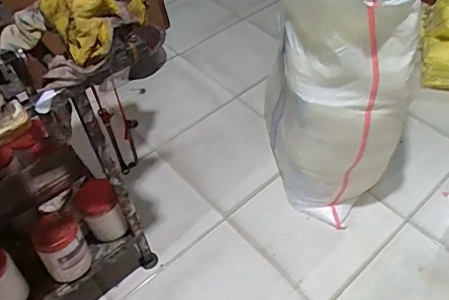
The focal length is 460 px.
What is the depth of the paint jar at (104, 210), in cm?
118.6
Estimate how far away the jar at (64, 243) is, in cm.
111.6
